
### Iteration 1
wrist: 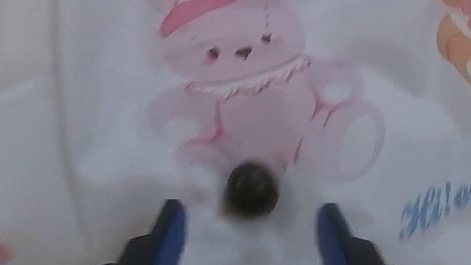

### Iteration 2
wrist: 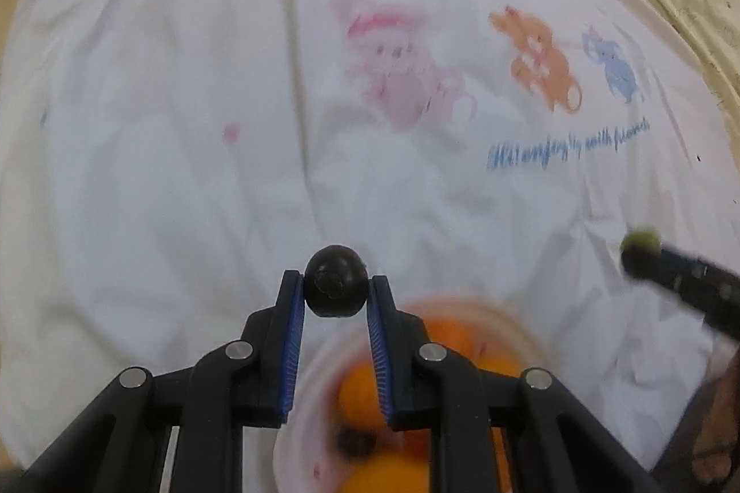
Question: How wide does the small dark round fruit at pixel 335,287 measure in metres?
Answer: 0.023 meters

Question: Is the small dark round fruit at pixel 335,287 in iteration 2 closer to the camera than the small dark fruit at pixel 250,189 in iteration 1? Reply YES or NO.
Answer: YES

